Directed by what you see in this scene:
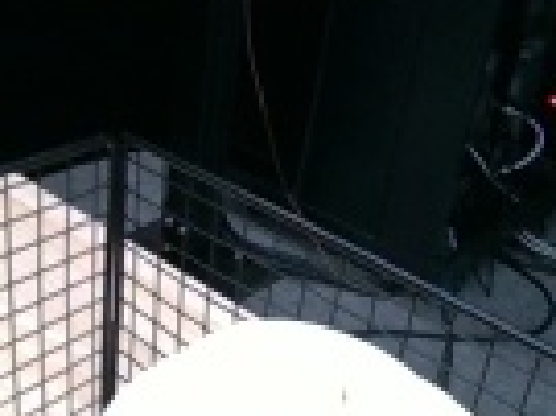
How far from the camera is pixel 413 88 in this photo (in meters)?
1.626

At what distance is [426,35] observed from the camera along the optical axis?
1572mm

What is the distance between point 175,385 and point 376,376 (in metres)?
0.040

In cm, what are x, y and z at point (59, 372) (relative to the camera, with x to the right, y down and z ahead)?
(-11.0, 8.3, 44.5)

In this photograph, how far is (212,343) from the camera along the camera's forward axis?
18.4 cm

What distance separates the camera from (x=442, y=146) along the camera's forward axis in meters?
1.642

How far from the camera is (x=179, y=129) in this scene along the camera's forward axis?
1.679m

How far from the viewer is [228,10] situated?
1.556 m

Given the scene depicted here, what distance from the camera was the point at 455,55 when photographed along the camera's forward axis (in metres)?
1.561

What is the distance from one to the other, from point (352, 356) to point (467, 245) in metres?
1.669

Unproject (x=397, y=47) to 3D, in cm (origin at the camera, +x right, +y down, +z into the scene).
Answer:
(20.9, -28.6, 161.2)

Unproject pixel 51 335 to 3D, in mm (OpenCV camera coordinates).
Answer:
(-122, 68, 472)

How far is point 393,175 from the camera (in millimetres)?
1720

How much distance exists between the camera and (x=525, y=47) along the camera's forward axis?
1.792 m
